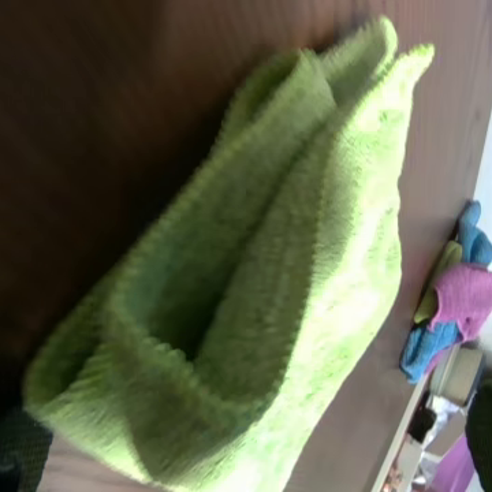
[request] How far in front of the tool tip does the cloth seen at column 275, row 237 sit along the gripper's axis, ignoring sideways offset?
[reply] 16 millimetres
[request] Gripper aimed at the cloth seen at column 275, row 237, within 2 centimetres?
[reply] nope
